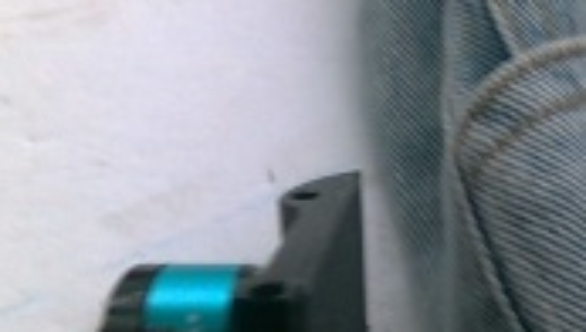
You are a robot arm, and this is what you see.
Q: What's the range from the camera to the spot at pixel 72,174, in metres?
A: It's 0.140 m away.
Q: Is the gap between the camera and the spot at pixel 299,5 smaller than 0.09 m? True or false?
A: False.
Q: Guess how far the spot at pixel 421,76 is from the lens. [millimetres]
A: 128 mm from the camera.
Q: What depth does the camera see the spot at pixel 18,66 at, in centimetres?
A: It's roughly 15.7 cm from the lens.
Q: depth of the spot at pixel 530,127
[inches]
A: It's about 3.8 in away.
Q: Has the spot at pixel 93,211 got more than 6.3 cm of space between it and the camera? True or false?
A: True.
